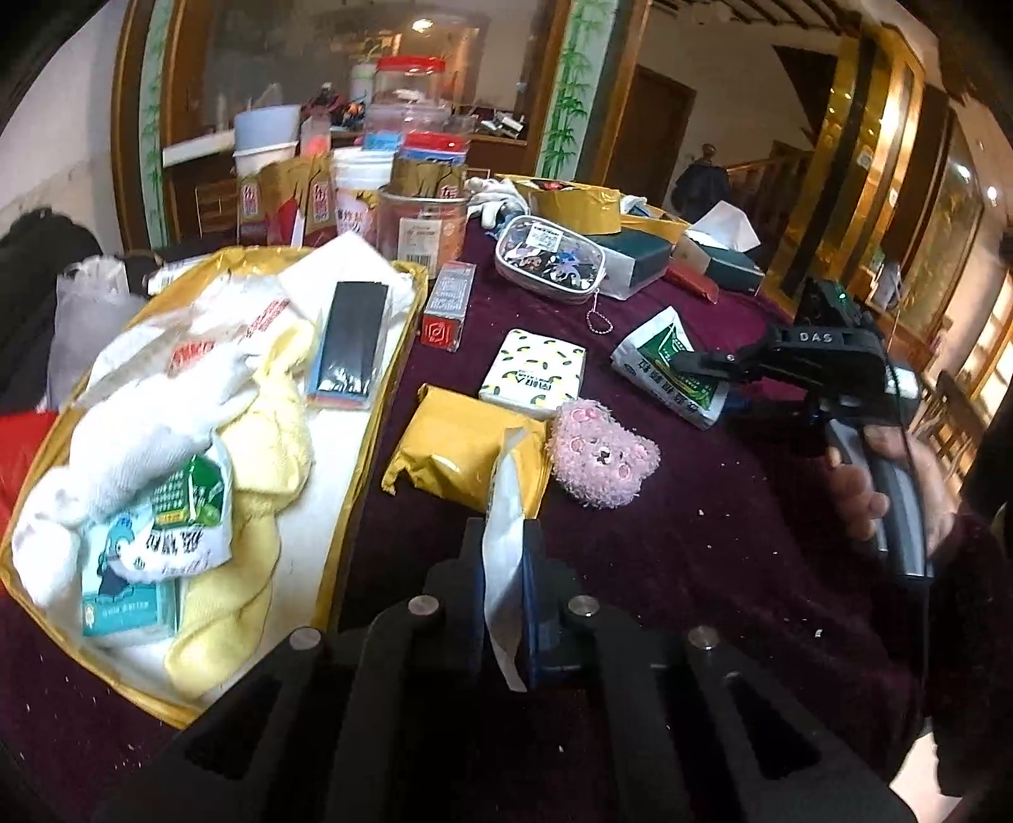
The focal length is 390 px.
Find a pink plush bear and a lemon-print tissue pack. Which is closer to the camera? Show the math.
Pink plush bear: at (602, 459), depth ~ 17.2 cm
Lemon-print tissue pack: at (535, 374), depth ~ 22.0 cm
Compare the depths: 17.2 < 22.0
Closer: pink plush bear
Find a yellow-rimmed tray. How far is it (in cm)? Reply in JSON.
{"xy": [366, 447], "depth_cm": 14.8}
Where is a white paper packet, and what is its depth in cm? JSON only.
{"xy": [504, 507], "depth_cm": 11.9}
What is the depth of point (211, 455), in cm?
11.5
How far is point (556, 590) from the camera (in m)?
0.089
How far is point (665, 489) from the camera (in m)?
0.204
